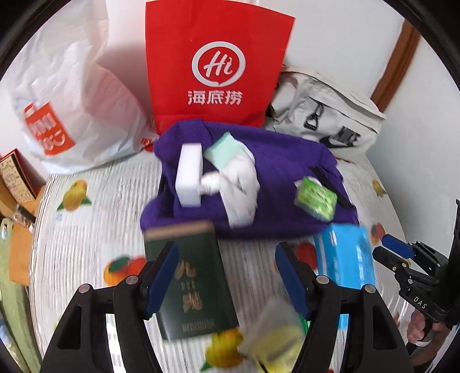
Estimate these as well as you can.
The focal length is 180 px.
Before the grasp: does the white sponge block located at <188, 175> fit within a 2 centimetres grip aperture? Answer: no
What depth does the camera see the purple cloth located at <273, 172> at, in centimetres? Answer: 32.0 centimetres
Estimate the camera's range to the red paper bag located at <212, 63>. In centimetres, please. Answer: 21.4 centimetres
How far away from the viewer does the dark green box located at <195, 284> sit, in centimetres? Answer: 15.4 centimetres
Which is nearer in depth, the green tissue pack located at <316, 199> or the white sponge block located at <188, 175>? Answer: the white sponge block
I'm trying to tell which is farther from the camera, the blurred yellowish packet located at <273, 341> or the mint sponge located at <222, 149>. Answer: the mint sponge
